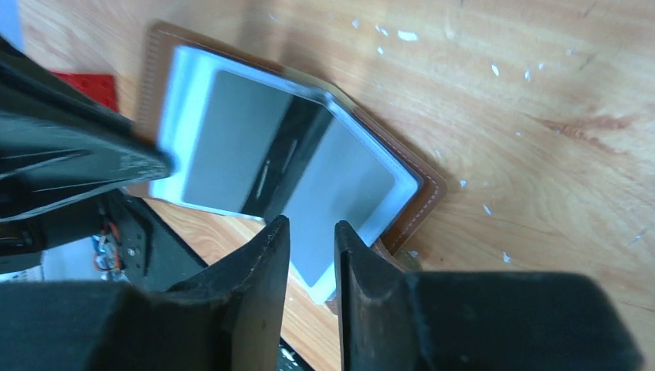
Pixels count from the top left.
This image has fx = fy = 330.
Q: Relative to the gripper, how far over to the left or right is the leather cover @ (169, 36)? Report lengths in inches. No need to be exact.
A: It's 2 in to the left.
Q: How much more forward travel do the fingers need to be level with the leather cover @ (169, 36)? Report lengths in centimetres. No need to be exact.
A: 5 cm ahead.
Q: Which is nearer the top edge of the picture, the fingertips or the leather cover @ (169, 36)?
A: The leather cover @ (169, 36) is nearer the top of the picture than the fingertips.
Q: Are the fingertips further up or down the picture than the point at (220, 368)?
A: The fingertips are further up in the picture.
